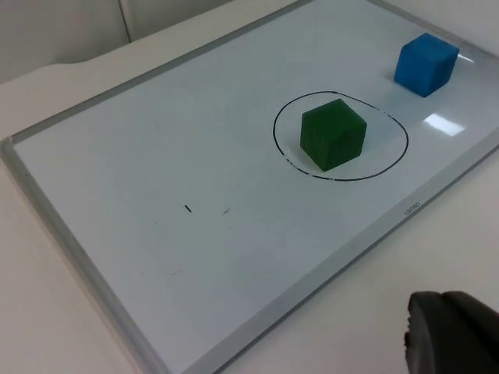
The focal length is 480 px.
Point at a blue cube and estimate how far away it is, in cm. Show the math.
Location: (426, 61)
Edge pixels: (401, 53), (450, 77)
Apparent size = sqrt((450 - 401)**2 + (77 - 53)**2) = 55 px
True size ~ 7.1 cm
Distance from the camera = focal length * true size / apparent size = 480 * 7.1 / 55 = 62.0 cm
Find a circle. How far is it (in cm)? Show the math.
Location: (385, 147)
Edge pixels: (276, 116), (400, 161)
Apparent size = sqrt((400 - 276)**2 + (161 - 116)**2) = 132 px
True size ~ 15.8 cm
Distance from the camera = focal length * true size / apparent size = 480 * 15.8 / 132 = 57.5 cm
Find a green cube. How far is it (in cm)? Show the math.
Location: (333, 130)
Edge pixels: (302, 148), (362, 120)
Apparent size = sqrt((362 - 302)**2 + (148 - 120)**2) = 66 px
True size ~ 7.4 cm
Distance from the camera = focal length * true size / apparent size = 480 * 7.4 / 66 = 53.8 cm
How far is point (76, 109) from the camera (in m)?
0.62
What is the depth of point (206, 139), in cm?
57.1
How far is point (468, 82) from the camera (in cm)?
62.2
